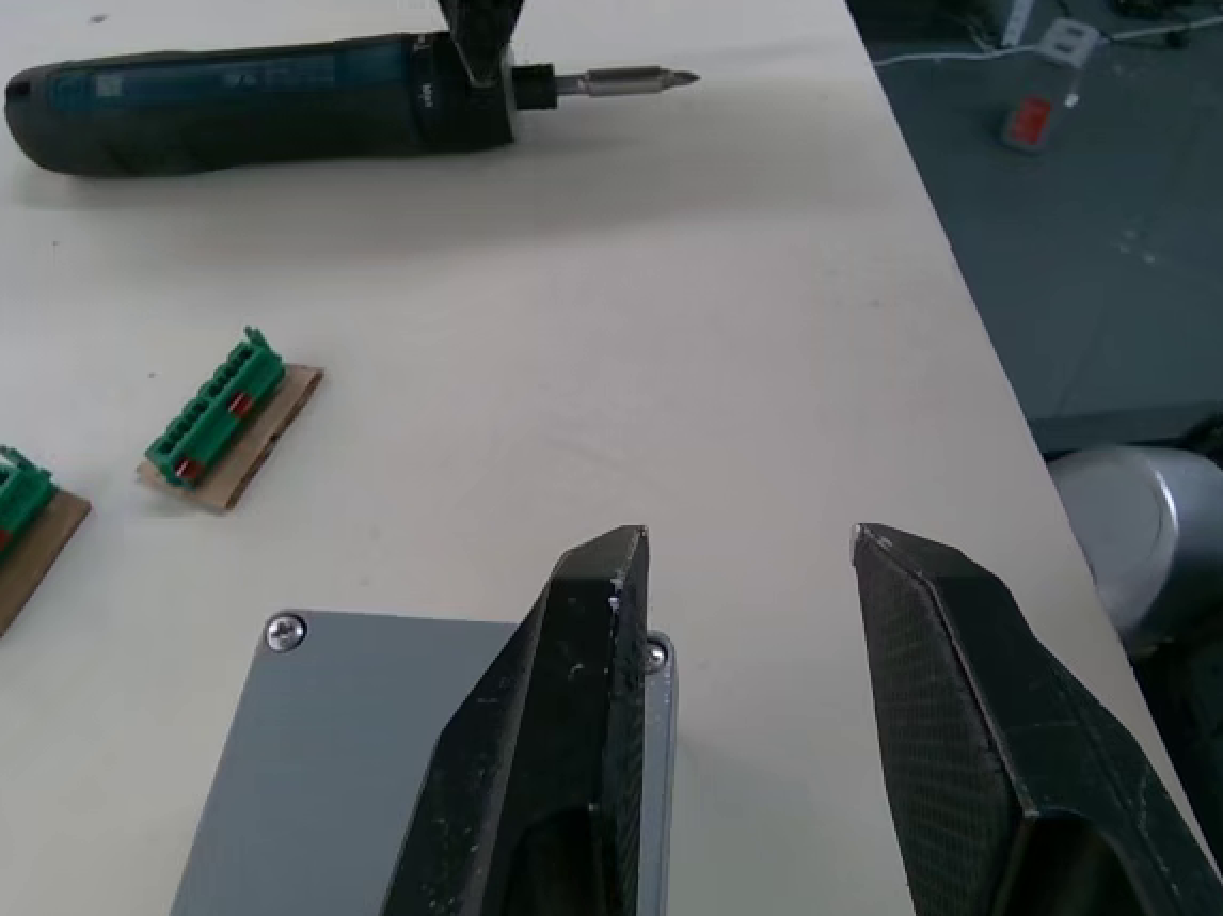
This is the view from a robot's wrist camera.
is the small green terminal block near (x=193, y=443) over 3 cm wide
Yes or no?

no

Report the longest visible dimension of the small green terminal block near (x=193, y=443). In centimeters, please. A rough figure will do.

Around 5 cm, longest side.

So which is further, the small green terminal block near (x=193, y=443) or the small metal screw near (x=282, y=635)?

The small green terminal block is further.

